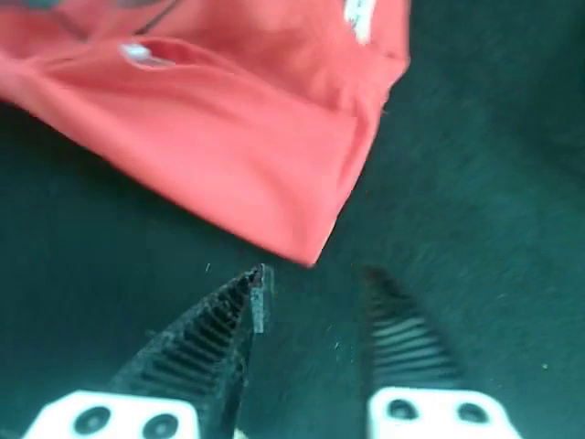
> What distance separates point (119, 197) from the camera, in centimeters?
I'd say 19.8 cm.
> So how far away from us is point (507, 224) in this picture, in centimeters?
Depth: 20.8 cm.
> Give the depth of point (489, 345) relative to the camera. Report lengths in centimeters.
Around 21.9 cm.
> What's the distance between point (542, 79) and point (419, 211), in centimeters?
~8.4 cm
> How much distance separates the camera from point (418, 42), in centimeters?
19.2 cm or so.
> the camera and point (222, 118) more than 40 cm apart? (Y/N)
N.
